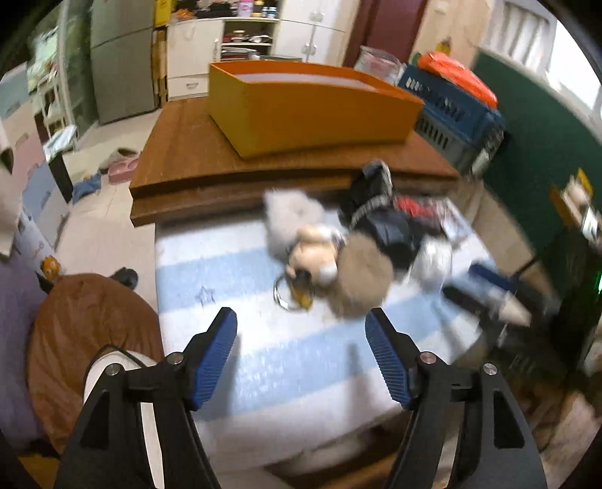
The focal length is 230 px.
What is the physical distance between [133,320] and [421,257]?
1.799 feet

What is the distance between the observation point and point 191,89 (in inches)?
55.66

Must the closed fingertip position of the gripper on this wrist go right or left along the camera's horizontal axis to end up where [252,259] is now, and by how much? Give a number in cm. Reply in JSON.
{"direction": "left", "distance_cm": 3.4}

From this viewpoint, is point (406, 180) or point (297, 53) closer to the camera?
point (406, 180)

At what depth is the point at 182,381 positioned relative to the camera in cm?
6.2

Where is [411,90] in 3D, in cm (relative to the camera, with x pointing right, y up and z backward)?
(41.7, 59.7, -62.5)

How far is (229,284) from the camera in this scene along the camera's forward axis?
0.510 feet

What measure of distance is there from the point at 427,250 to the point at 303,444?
176 mm

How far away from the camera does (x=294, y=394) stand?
120mm

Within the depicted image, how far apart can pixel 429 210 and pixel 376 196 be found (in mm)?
90

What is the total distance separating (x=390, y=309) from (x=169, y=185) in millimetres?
198

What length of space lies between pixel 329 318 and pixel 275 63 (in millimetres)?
287

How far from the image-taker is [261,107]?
14.4cm

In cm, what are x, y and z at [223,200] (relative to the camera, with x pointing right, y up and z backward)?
(-5.7, 3.9, -16.7)

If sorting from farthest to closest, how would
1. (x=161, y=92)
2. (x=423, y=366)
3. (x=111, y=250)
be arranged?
(x=161, y=92) → (x=111, y=250) → (x=423, y=366)

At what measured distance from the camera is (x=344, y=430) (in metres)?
0.11

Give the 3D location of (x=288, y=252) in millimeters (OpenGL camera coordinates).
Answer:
(-7, -1, -161)

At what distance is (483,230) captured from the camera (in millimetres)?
781

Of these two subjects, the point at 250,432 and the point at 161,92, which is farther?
the point at 161,92

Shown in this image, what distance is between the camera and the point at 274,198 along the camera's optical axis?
0.17 m

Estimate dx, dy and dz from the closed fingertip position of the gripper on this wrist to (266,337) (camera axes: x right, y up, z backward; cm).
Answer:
(-2.0, -2.0, -0.8)

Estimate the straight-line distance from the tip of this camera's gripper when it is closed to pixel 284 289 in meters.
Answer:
0.03

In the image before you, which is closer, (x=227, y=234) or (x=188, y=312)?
(x=188, y=312)

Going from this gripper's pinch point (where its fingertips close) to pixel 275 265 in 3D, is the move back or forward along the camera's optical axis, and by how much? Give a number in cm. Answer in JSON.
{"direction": "forward", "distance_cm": 4.0}

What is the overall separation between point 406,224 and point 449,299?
7.1cm

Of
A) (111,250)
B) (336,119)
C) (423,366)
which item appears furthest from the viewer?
(111,250)

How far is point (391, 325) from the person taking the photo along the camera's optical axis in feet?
0.31
